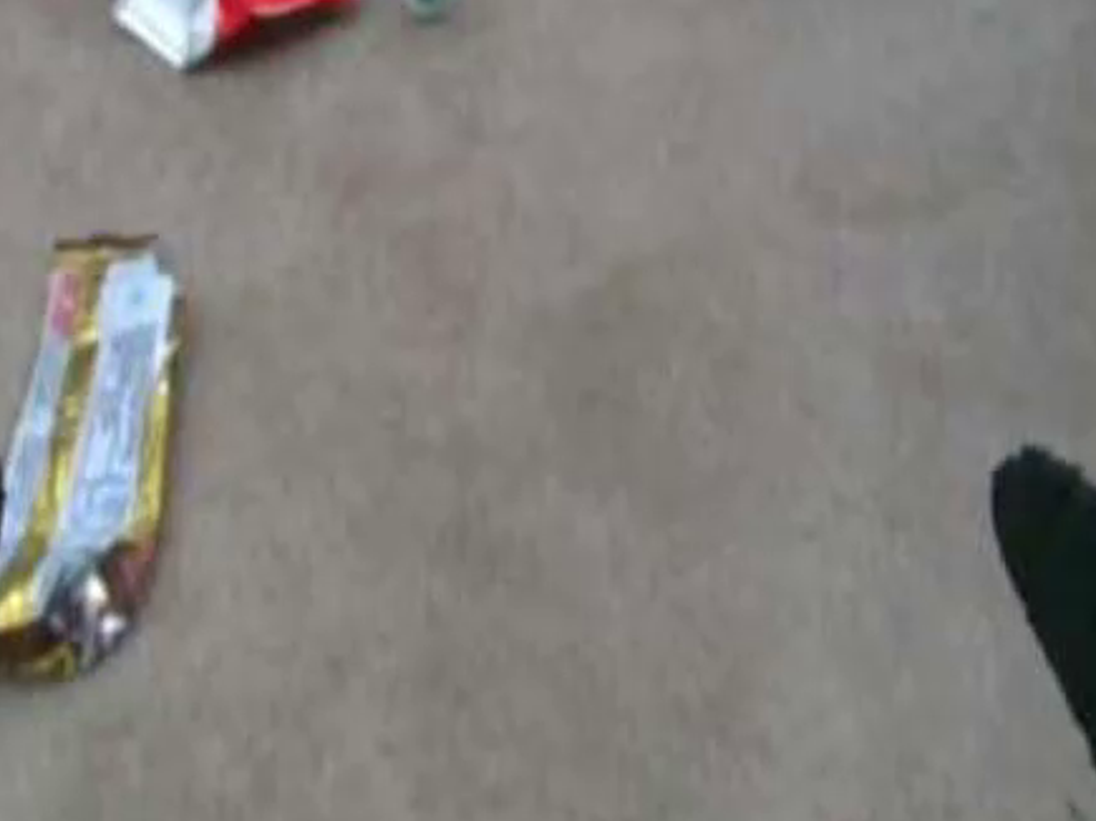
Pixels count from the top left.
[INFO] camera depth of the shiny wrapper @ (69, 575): 17.8 inches.
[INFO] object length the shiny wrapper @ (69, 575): 7.1 inches.
